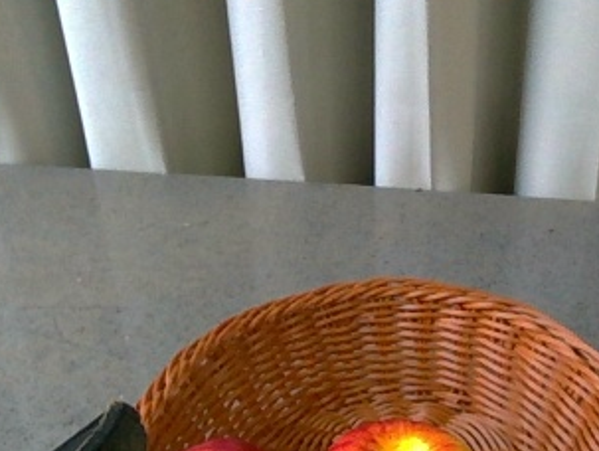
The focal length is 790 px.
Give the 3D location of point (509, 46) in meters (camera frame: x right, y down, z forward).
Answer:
(0.169, -0.144, 0.631)

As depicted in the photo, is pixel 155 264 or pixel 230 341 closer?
pixel 230 341

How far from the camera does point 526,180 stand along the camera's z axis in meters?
0.67

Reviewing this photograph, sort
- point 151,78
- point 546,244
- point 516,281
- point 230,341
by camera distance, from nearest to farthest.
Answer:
point 230,341
point 516,281
point 546,244
point 151,78

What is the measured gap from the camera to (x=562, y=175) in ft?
2.12

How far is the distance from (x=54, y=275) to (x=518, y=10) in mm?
410

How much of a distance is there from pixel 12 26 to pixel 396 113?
1.144 ft

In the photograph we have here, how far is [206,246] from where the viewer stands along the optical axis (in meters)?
0.62

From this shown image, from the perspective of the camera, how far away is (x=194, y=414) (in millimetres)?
384

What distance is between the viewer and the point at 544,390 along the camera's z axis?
0.38 meters

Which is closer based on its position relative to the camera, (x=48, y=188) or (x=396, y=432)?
(x=396, y=432)

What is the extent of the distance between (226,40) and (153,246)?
206 mm

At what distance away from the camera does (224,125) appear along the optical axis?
2.475 ft

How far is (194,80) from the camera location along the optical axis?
2.375 ft

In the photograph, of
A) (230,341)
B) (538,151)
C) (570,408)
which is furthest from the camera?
(538,151)

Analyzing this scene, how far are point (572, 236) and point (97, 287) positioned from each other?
0.36m

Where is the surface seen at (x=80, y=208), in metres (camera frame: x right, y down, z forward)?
(-0.184, -0.013, 0.694)

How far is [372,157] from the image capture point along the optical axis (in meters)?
0.73

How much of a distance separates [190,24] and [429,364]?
40.3 centimetres

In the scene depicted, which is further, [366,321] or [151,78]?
[151,78]

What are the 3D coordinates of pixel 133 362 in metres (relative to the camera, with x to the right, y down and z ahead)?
(-0.103, 0.086, 0.501)

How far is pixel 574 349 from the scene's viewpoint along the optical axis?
36.6 cm

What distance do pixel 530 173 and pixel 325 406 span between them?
0.33m
